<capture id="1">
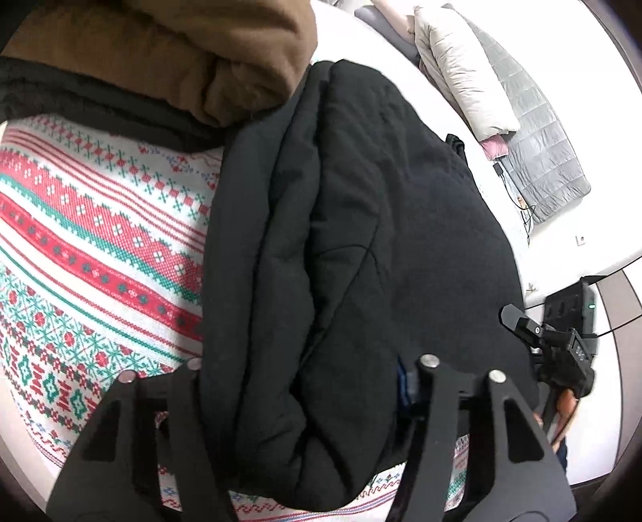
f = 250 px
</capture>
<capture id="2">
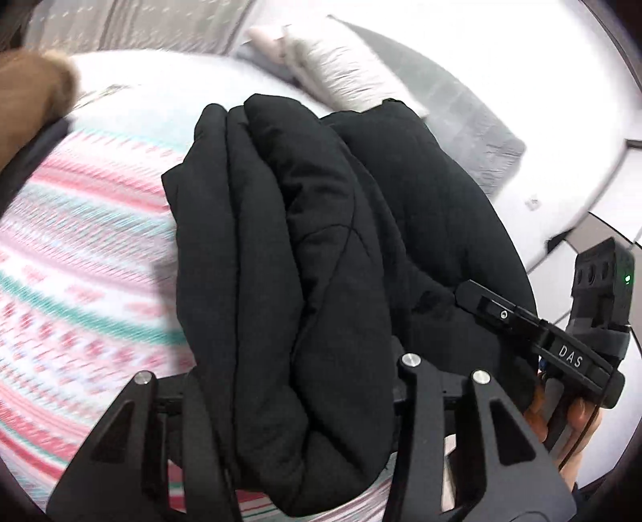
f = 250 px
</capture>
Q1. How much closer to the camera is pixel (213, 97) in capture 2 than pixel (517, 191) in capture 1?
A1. 63.5 cm

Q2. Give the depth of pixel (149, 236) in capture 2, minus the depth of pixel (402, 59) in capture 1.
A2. -68.8 cm

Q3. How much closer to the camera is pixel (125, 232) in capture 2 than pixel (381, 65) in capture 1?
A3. 36.2 cm

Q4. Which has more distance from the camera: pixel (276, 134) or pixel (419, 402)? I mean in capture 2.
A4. Pixel (276, 134)

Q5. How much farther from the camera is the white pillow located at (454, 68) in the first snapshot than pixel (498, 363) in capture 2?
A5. 77.5 cm

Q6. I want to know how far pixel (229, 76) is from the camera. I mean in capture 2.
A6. About 76.1 cm

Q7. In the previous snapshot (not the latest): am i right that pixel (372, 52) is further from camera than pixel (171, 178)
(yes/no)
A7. Yes

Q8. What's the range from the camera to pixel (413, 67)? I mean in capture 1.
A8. About 97.3 cm

